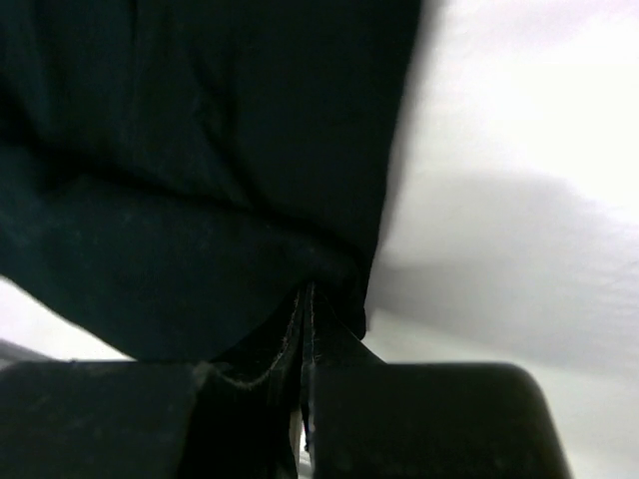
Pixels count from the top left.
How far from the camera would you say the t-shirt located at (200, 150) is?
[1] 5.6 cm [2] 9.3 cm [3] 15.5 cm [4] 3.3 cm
[3]
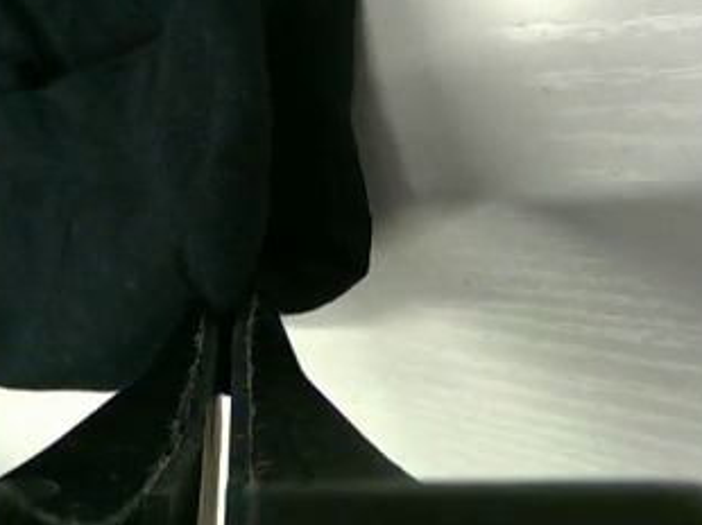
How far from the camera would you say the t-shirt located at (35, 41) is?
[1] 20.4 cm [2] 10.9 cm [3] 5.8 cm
[1]
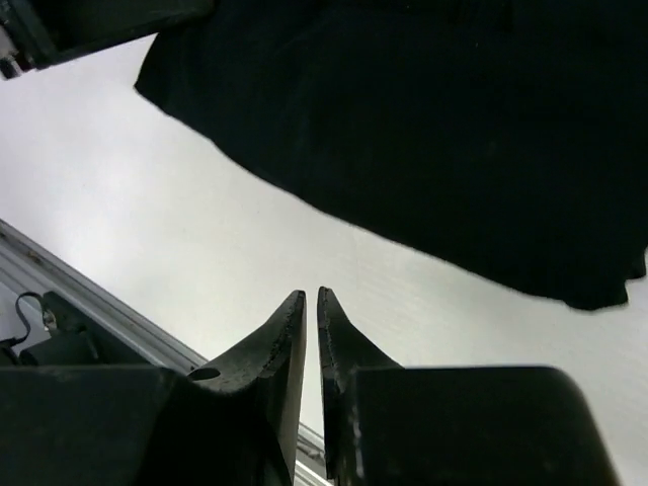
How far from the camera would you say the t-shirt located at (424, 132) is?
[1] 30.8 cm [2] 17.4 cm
[2]
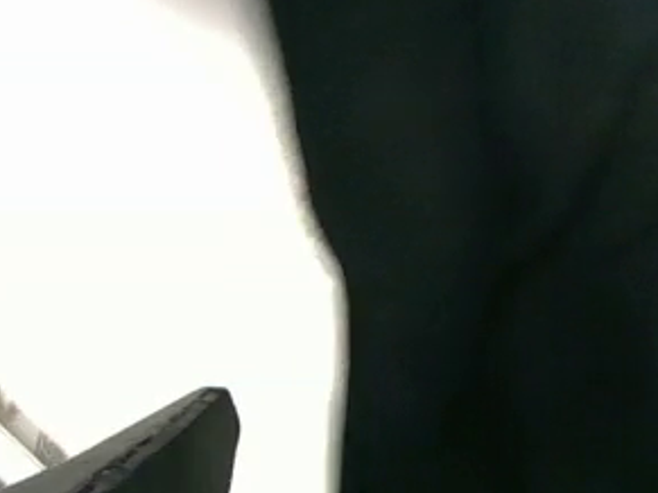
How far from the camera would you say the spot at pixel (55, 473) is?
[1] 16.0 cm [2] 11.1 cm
[2]
